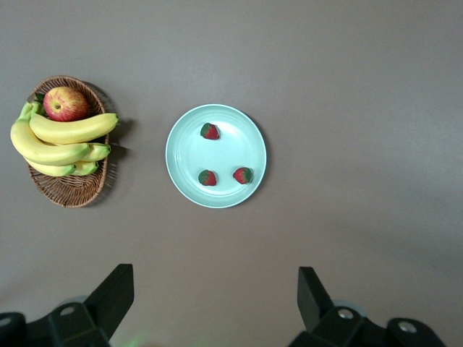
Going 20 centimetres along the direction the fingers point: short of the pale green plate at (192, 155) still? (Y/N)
Y
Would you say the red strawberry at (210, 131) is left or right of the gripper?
That's left.
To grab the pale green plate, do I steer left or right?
I'd say left.
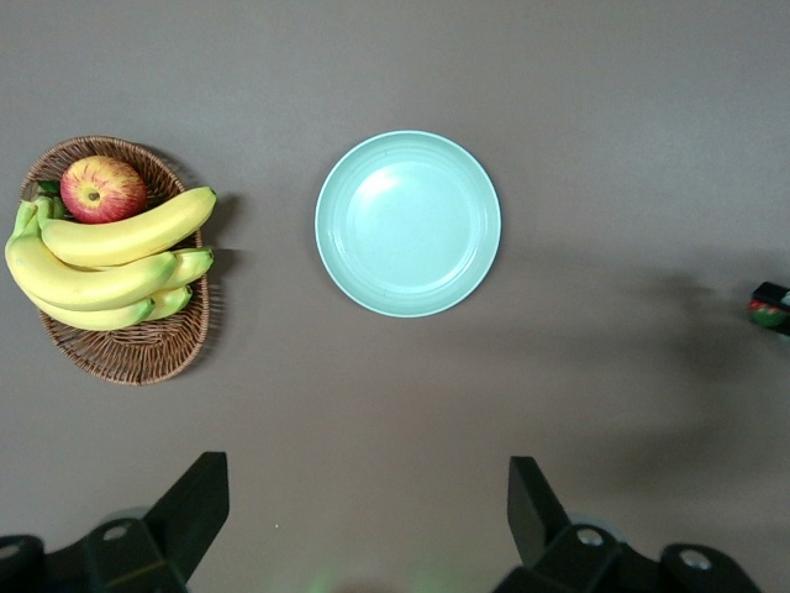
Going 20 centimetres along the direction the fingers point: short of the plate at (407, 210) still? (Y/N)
Y
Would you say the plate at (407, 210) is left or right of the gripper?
That's right.
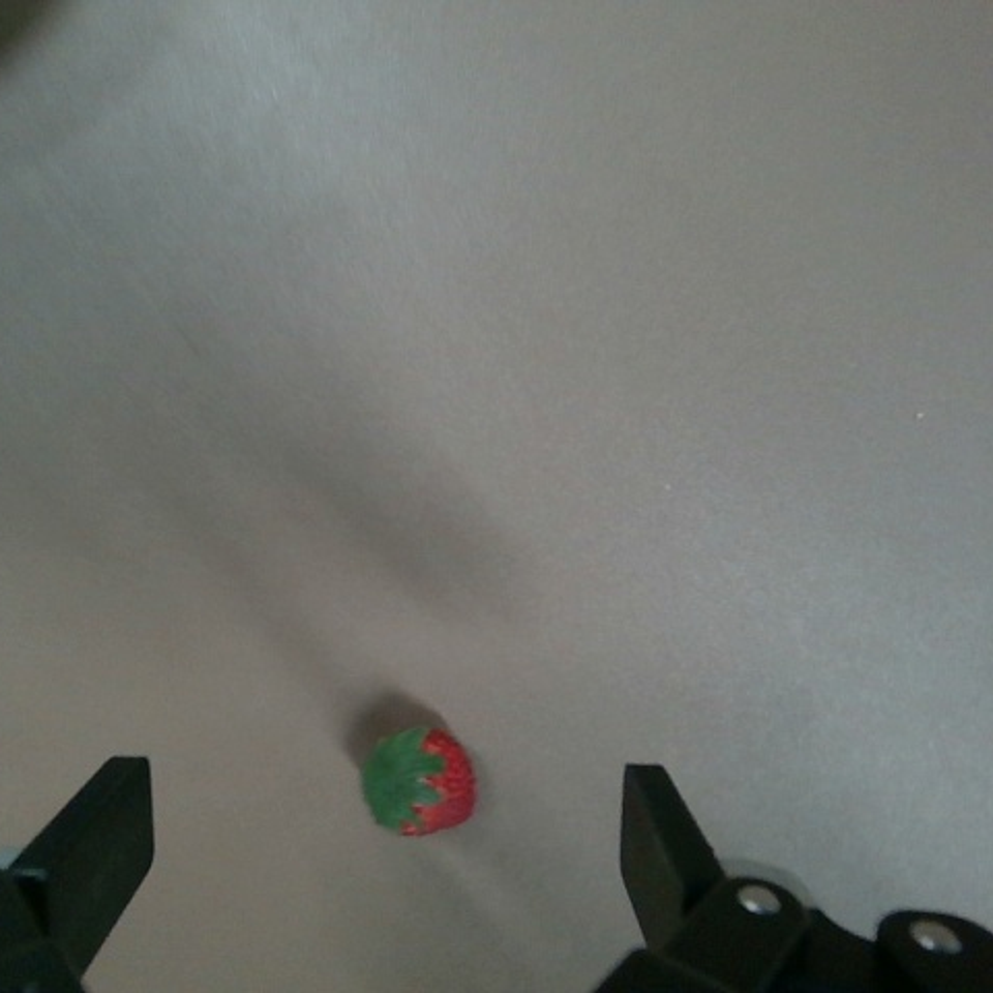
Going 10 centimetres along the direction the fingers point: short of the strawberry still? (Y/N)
N
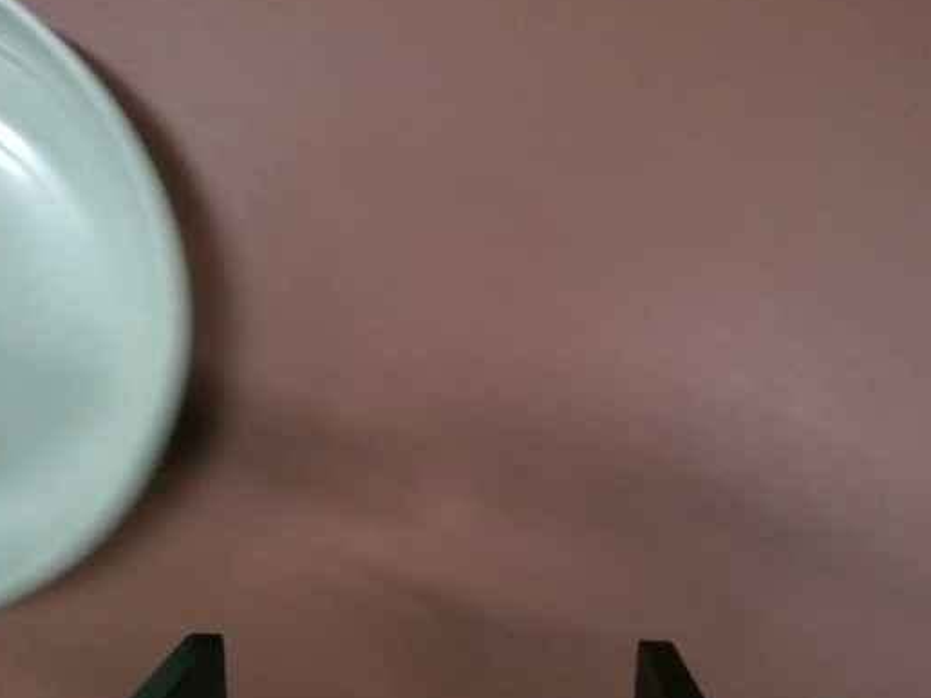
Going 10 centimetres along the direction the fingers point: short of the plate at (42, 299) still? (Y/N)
N
